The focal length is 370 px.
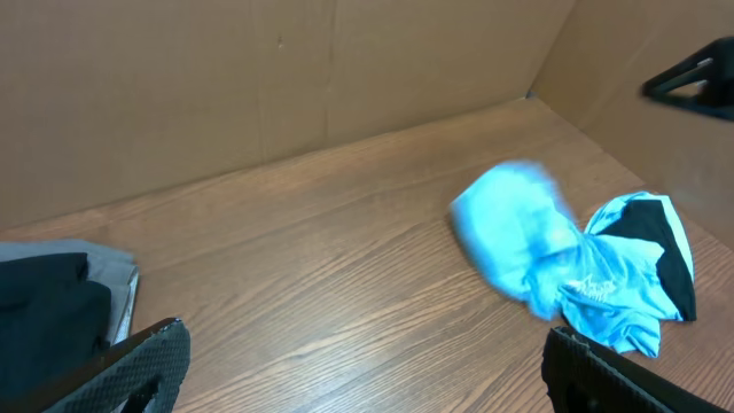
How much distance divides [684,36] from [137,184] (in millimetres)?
1108

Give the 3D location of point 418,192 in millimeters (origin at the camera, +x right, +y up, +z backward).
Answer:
(102, 31, -773)

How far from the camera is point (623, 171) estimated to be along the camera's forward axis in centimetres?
92.8

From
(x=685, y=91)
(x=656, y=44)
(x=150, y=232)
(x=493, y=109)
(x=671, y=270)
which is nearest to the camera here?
(x=685, y=91)

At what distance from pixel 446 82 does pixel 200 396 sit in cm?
78.1

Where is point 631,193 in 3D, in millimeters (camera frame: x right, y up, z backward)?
(623, 33, -875)

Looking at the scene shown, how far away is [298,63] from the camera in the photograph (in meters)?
0.64

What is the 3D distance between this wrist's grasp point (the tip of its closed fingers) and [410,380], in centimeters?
48.8

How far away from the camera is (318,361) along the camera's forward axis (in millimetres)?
528

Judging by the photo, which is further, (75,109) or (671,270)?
(671,270)

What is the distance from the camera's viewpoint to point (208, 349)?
516 millimetres

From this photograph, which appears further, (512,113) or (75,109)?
(512,113)

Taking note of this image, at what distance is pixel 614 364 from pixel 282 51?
635 millimetres

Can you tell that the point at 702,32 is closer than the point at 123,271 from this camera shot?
No

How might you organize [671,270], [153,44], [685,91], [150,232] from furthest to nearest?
1. [671,270]
2. [150,232]
3. [153,44]
4. [685,91]

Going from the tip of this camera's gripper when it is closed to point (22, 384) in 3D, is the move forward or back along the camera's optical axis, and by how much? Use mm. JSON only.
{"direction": "forward", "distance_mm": 268}

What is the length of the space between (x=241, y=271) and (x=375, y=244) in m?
0.23

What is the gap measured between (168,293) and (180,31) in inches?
14.79

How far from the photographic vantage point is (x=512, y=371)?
1.840ft

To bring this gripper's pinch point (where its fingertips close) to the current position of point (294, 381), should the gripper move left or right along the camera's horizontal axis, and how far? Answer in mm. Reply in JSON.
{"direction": "left", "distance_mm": 100}

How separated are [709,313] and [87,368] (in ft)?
3.08

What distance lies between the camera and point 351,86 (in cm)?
74.1

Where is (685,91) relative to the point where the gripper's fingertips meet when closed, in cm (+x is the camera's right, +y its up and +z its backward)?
(34.2, 15.9, -30.2)

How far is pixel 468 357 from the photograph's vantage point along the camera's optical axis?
0.56 meters

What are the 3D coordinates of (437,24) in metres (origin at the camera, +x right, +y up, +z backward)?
(0.137, 0.363, -0.738)

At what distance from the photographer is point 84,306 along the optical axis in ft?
1.41

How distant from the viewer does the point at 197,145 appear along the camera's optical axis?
25.68 inches
